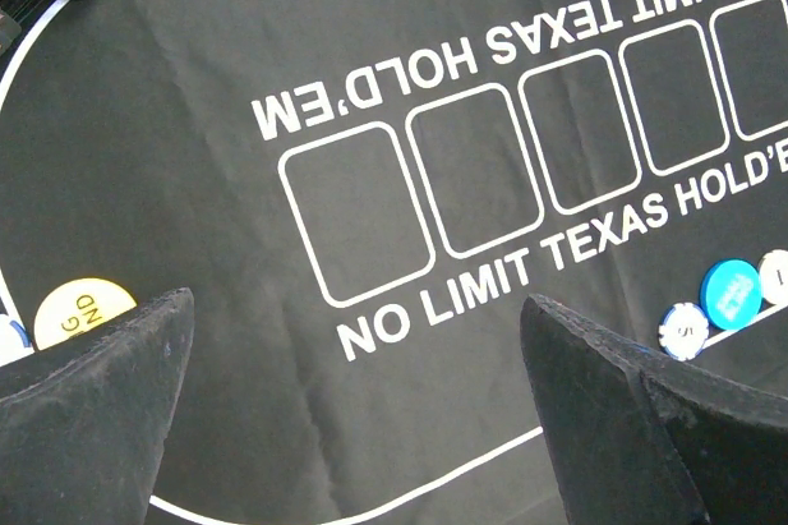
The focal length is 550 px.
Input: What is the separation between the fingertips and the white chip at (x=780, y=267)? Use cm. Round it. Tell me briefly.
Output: Around 40 centimeters to the white chip at (x=780, y=267).
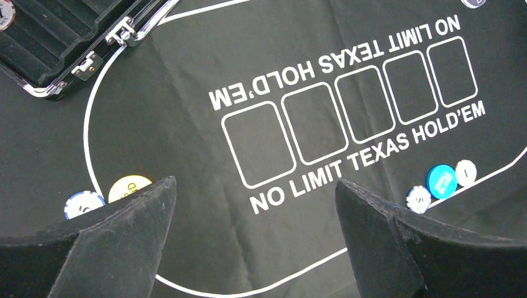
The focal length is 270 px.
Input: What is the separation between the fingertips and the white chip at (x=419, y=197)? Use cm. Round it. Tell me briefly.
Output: Around 33 centimeters to the white chip at (x=419, y=197).
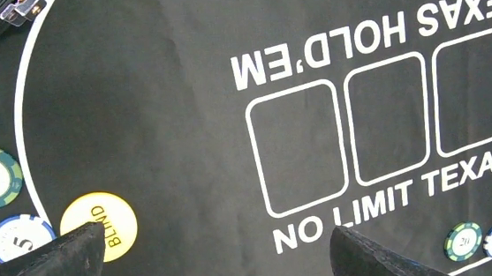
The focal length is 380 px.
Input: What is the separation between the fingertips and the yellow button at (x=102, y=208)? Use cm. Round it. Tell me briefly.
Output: Around 13 centimeters to the yellow button at (x=102, y=208).
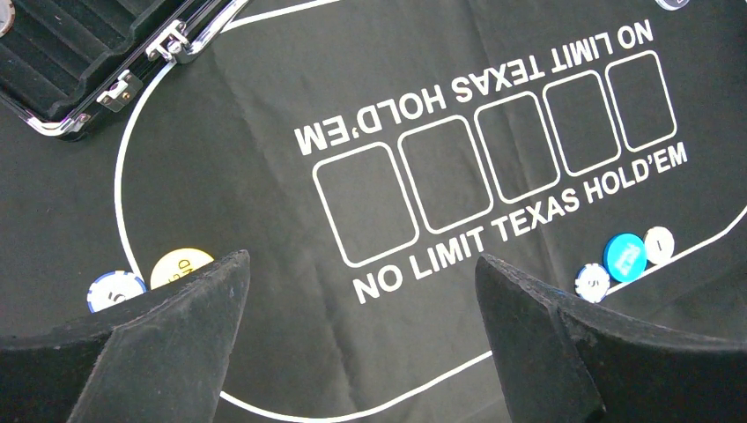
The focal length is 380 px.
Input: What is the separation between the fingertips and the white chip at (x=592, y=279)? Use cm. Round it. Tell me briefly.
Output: Around 33 centimeters to the white chip at (x=592, y=279).
